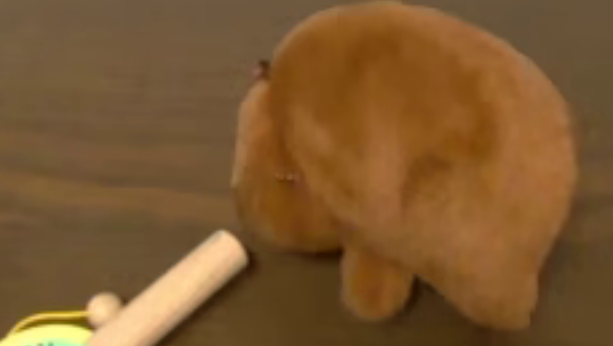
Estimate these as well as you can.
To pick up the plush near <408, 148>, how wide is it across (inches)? Around 4.2 in across.
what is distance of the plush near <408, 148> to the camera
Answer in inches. The plush near <408, 148> sits about 9.7 in away.
